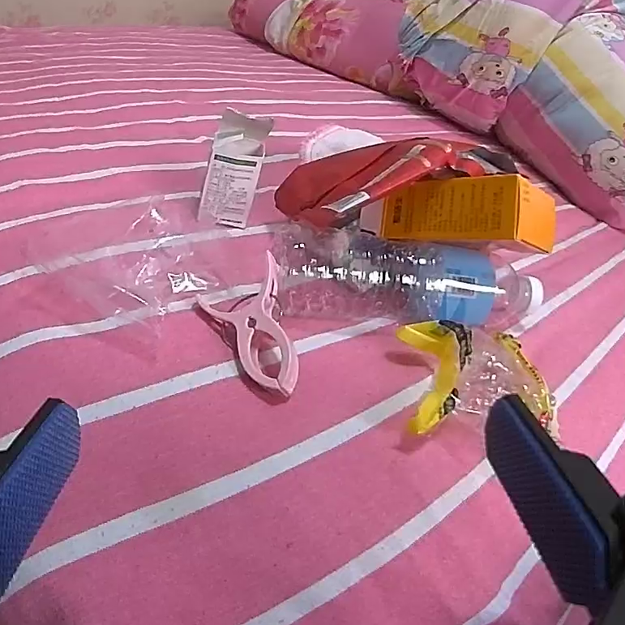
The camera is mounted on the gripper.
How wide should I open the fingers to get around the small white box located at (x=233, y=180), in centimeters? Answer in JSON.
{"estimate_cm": 4.3}
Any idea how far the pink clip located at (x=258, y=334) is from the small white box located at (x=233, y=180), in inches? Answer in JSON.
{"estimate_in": 6.1}
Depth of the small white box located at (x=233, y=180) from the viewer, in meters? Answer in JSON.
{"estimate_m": 0.398}
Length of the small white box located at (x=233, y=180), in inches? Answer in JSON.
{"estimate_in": 3.7}
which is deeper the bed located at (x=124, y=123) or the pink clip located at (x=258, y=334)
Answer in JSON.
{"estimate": "bed"}
